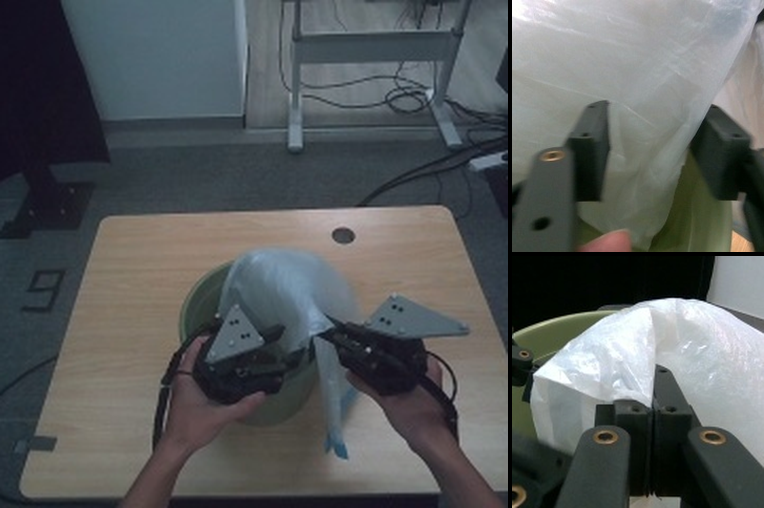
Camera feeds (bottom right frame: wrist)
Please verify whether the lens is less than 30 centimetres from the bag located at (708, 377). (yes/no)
Yes
